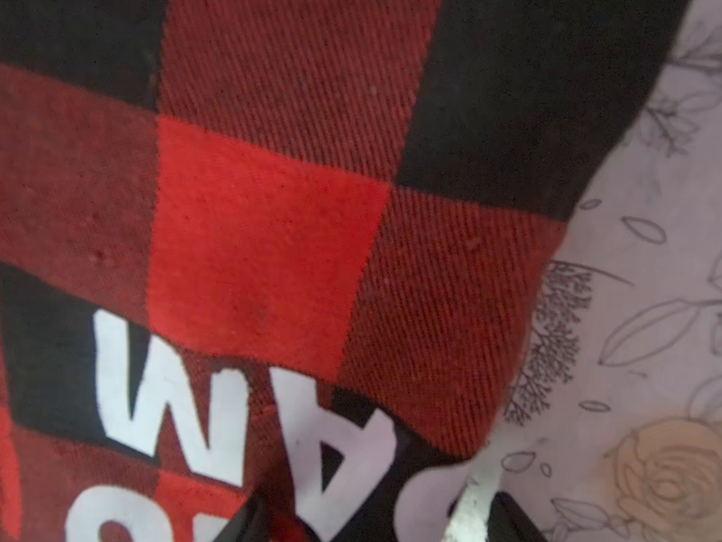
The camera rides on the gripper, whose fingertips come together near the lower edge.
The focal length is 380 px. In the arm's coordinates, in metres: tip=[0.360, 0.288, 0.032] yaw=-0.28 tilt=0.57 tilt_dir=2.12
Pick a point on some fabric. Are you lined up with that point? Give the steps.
Fabric: pixel (209, 199)
Going straight down, the gripper lands at: (376, 518)
Offset right in the picture ≈ -0.020 m
Offset up in the picture ≈ 0.069 m
Picture right, in the arm's axes = (cos(yaw), sin(yaw)) = (cos(-0.28), sin(-0.28)) = (0.961, -0.276)
Picture up, in the arm's axes = (-sin(yaw), cos(yaw)) = (0.276, 0.961)
Move = offset right · picture right + offset up · picture up = -0.020 · (0.961, -0.276) + 0.069 · (0.276, 0.961) = (0.000, 0.072) m
Target = tip + move = (0.360, 0.288) + (0.000, 0.072) = (0.360, 0.360) m
Length of the move = √(0.000² + 0.072²) = 0.072 m
Lined up (within 0.02 m)? 0.072 ≥ 0.02, so no
